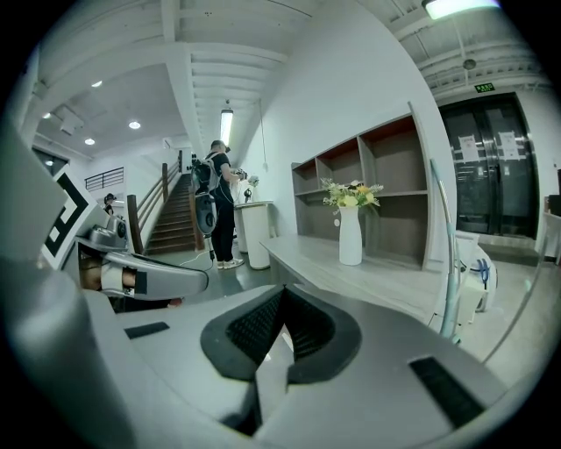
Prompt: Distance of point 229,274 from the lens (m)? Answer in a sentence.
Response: The distance from the camera to point 229,274 comes out to 1.38m.

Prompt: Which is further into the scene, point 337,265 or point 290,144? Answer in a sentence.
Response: Out of point 337,265 and point 290,144, the one further from the camera is point 290,144.

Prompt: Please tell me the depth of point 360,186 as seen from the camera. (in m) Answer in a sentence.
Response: The image puts point 360,186 at a depth of 0.49m.

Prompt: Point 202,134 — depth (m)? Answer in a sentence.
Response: Point 202,134 appears at a camera distance of 2.52m.

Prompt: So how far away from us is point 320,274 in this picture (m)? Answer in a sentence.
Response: Point 320,274 lies at roughly 0.45m from the camera.

